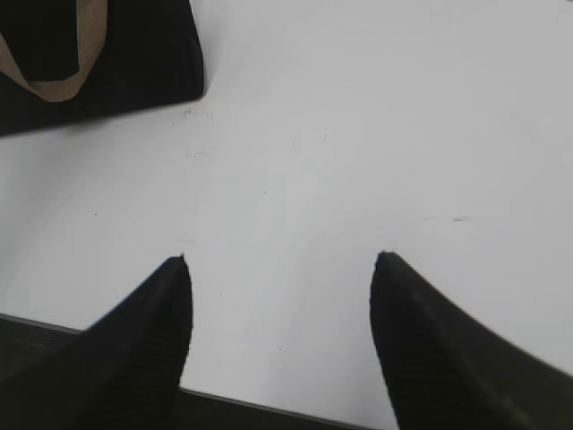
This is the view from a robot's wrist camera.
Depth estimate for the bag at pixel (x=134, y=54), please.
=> about 42.1 centimeters
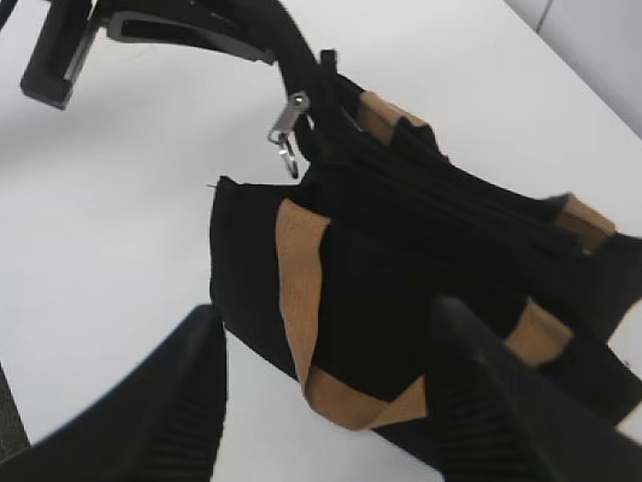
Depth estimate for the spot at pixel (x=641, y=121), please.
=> about 52.4 centimeters
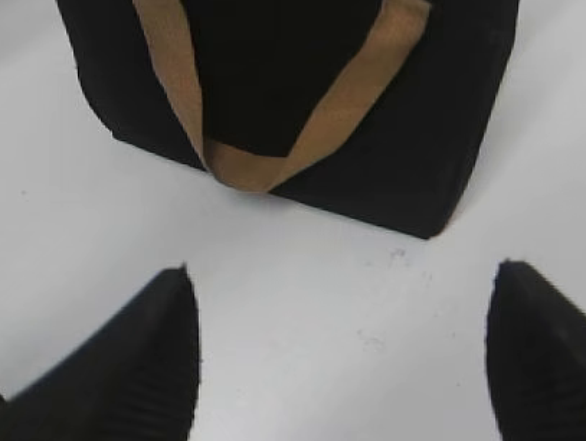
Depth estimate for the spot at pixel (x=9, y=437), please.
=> about 7.6 centimeters
